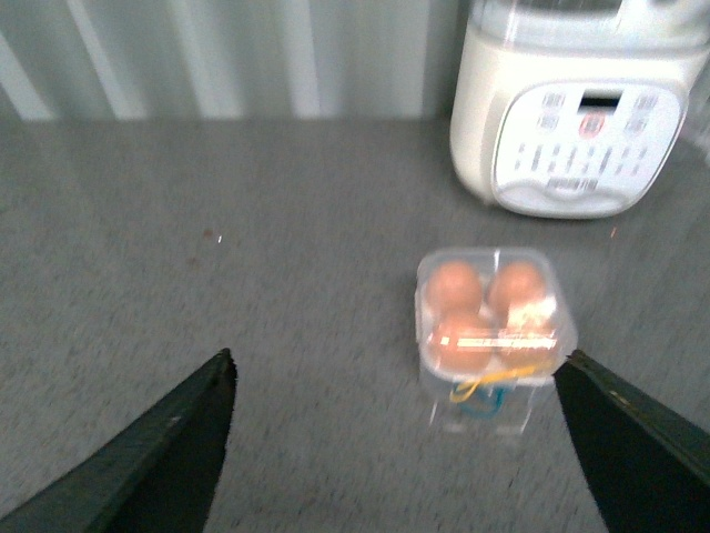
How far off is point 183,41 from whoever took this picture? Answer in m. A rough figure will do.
0.61 metres

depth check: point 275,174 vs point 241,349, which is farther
point 275,174

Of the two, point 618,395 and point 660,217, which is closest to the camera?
point 618,395

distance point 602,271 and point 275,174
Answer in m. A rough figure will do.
0.38 metres

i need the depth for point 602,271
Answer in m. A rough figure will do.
0.40 metres

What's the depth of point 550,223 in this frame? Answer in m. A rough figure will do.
0.46 metres

